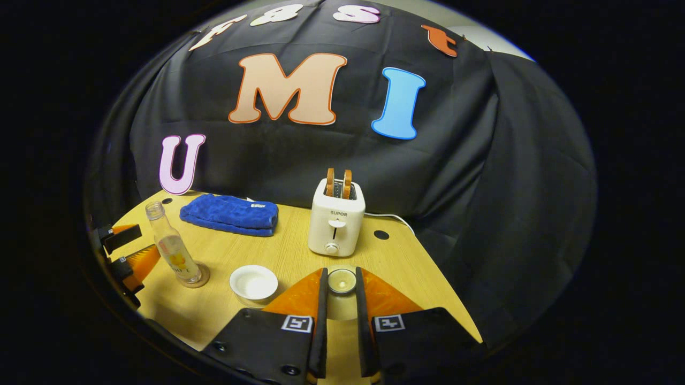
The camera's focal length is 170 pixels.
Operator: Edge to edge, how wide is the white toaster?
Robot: 11.6 centimeters
